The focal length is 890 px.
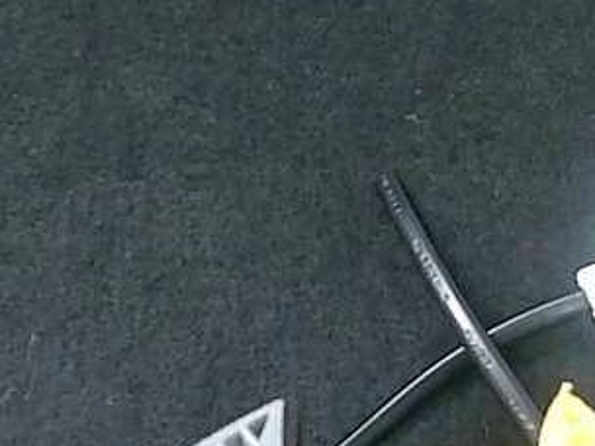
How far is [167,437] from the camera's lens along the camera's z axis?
181 millimetres

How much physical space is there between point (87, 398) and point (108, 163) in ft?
0.186

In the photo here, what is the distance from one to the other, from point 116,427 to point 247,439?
78 millimetres

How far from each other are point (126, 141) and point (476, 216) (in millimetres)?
85

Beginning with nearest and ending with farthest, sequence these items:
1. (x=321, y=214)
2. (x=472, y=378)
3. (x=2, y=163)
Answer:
(x=472, y=378)
(x=321, y=214)
(x=2, y=163)

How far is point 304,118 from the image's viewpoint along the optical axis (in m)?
0.208

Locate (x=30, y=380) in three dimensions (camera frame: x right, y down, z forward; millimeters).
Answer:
(-57, 34, 193)

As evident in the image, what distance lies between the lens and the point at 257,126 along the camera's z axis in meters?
0.210

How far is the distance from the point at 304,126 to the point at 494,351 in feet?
0.228

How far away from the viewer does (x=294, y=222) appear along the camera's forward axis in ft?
0.646

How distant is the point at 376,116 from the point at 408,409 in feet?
0.225

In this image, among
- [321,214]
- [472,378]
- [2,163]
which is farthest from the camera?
[2,163]

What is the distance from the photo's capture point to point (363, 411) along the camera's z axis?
0.176 metres

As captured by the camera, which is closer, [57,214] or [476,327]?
[476,327]

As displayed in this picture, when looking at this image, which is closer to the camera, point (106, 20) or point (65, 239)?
point (65, 239)

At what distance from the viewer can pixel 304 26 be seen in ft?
0.720

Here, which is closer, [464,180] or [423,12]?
[464,180]

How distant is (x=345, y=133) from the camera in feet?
0.669

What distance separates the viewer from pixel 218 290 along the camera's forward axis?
19.3cm

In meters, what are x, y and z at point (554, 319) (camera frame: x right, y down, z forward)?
(0.051, 0.019, 0.174)

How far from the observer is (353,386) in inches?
7.01

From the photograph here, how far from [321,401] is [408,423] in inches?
0.71

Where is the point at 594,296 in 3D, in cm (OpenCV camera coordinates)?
(5.5, 1.4, 16.3)
